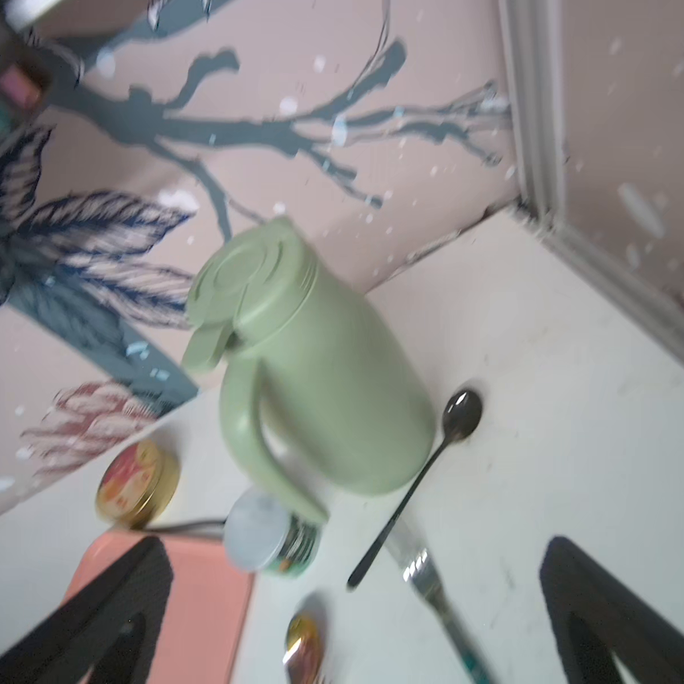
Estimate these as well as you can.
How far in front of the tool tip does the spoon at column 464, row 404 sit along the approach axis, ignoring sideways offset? 10.0in.
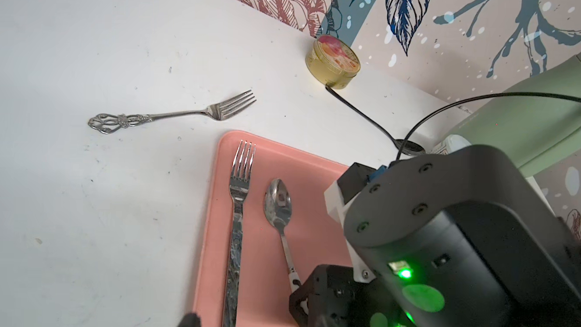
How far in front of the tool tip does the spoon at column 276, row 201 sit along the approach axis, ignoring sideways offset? 8.8in.
